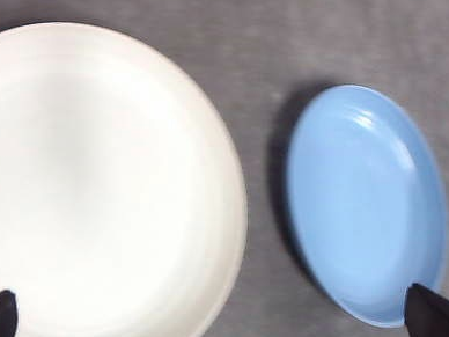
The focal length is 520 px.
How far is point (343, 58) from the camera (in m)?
0.490
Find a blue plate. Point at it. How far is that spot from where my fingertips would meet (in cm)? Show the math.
Where the fingertips would meet: pixel (217, 301), depth ≈ 12.3 cm
Blue plate: pixel (365, 204), depth ≈ 45.3 cm
Forward = object depth - fingertip depth = 45.3 - 12.3 = 33.0 cm
Right of the fingertips ≈ 12.9 cm
Down from the fingertips ≈ -0.5 cm
Straight-line distance = √(forward² + right² + down²) = √(33.0² + 12.9² + (-0.5)²) = 35.4 cm
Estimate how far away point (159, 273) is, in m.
0.336
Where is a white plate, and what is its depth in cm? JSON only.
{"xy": [71, 202], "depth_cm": 31.2}
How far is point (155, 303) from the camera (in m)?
0.331
